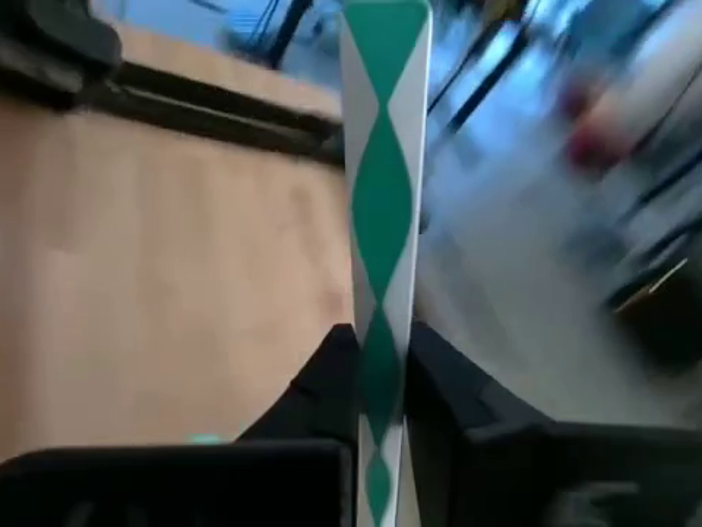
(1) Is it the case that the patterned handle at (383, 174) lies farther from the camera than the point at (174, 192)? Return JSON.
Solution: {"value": false}
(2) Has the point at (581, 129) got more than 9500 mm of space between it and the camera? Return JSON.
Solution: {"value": false}
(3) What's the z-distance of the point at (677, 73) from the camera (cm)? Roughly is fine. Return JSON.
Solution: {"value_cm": 357}
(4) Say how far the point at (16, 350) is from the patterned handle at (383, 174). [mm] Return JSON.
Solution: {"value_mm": 298}
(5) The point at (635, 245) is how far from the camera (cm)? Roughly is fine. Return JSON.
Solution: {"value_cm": 343}
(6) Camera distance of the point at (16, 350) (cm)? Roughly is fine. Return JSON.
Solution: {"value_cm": 28}
